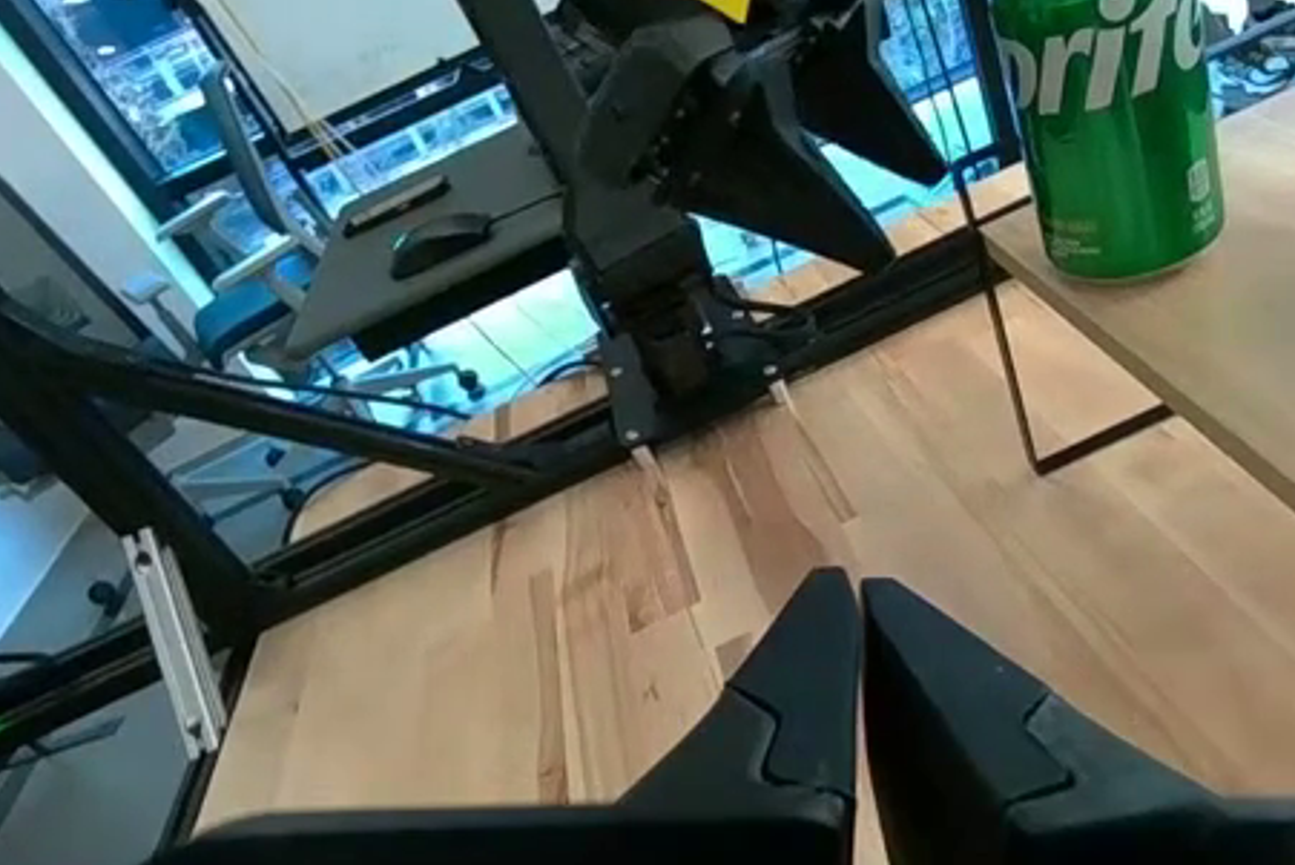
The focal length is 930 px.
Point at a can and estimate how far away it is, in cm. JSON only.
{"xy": [1098, 12], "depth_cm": 29.0}
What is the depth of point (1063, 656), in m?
0.409
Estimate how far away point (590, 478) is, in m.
0.673
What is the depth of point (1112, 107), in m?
0.307
